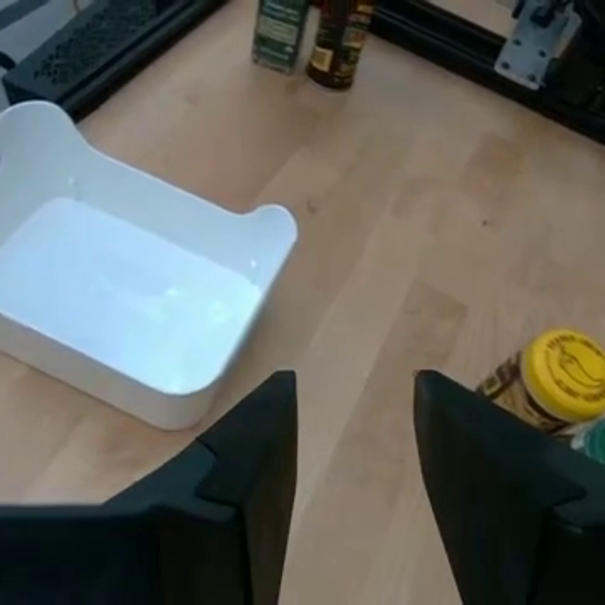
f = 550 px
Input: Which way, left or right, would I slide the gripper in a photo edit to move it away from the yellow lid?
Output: Left.
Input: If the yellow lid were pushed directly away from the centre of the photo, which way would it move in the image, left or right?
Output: Right.
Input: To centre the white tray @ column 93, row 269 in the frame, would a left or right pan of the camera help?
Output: Left.
